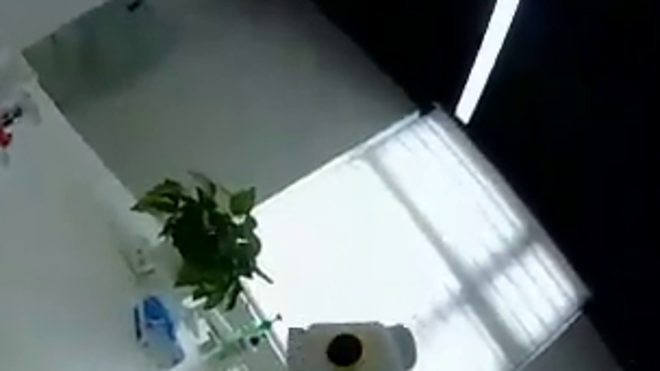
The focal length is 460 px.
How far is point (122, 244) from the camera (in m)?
1.177
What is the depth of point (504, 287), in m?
2.468
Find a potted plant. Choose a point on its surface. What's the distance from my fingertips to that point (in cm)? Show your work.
Where the fingertips would meet: pixel (275, 360), depth ≈ 12.4 cm
Potted plant: pixel (205, 218), depth ≈ 108.5 cm
Forward = object depth - fingertip depth = 108.5 - 12.4 = 96.1 cm
Right of the fingertips ≈ -18.7 cm
Down from the fingertips ≈ 3.1 cm
Straight-line distance = √(forward² + right² + down²) = √(96.1² + (-18.7)² + 3.1²) = 98.0 cm
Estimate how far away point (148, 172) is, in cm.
279.6
